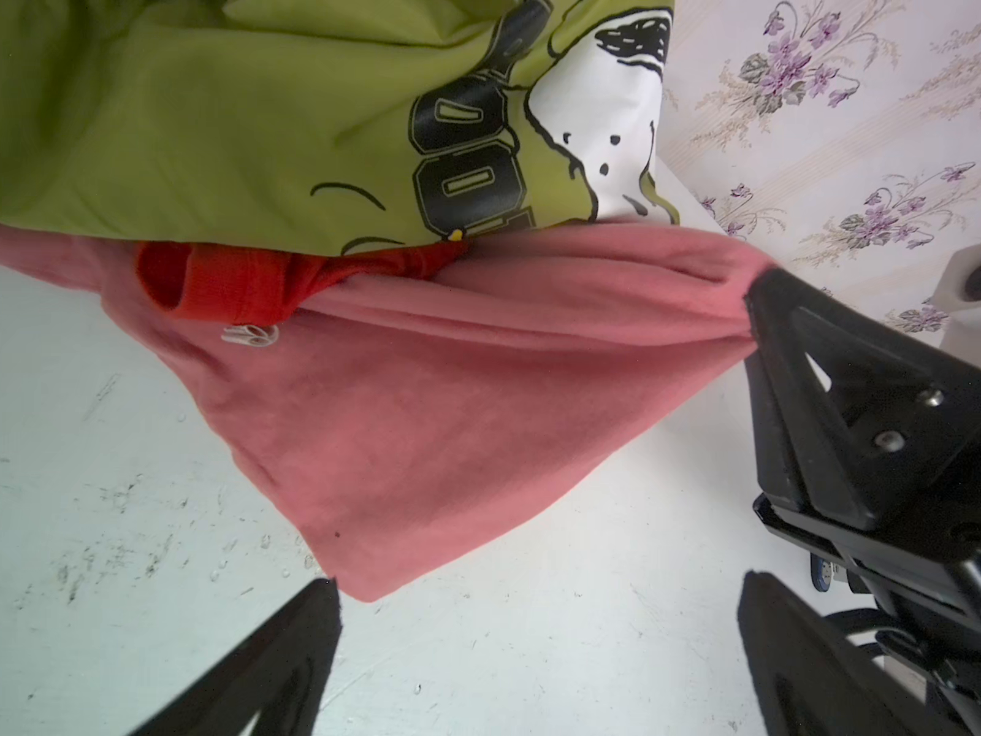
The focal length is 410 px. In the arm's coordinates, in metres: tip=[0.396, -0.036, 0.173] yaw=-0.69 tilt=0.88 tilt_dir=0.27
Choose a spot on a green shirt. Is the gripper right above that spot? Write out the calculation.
Green shirt: pixel (217, 115)
Where the gripper would land: (367, 520)
Gap right in the picture ~ -0.081 m
Gap up in the picture ~ 0.144 m
Picture right, in the arm's axes = (cos(yaw), sin(yaw)) = (cos(-0.69), sin(-0.69)) = (0.771, -0.637)
Picture up, in the arm's axes = (-sin(yaw), cos(yaw)) = (0.637, 0.771)
Move = gap right * picture right + gap up * picture up = -0.081 * (0.771, -0.637) + 0.144 * (0.637, 0.771) = (0.029, 0.163) m
Target = tip + move = (0.396, -0.036) + (0.029, 0.163) = (0.425, 0.127) m
Length of the move = sqrt(0.029**2 + 0.163**2) = 0.166 m
Lined up (within 0.02 m)? 0.166 >= 0.02, so no
